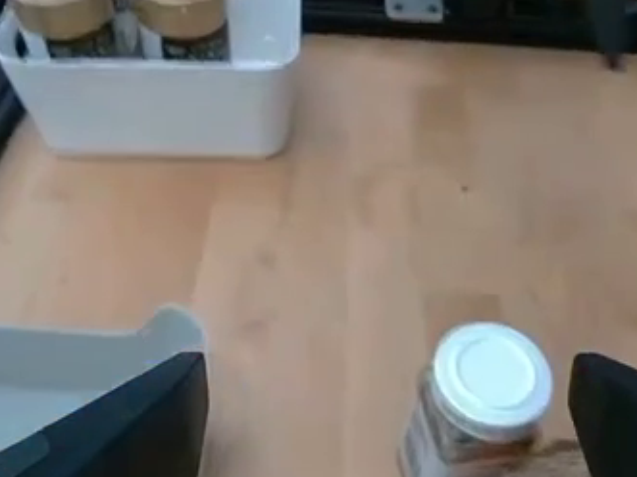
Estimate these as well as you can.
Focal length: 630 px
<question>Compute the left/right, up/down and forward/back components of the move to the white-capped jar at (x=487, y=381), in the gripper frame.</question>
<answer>Right: 4.7 centimetres, down: 5.8 centimetres and forward: 10.7 centimetres</answer>
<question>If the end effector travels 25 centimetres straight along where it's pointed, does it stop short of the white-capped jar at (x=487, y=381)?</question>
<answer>No</answer>
